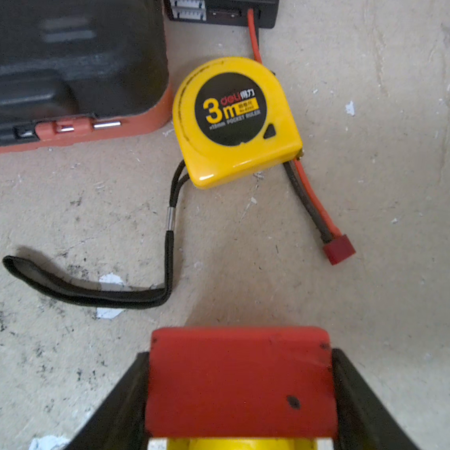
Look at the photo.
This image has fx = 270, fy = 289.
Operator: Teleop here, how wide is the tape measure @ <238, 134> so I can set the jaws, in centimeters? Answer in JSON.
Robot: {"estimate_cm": 5.5}
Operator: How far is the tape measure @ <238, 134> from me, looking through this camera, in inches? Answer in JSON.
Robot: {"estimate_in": 5.0}
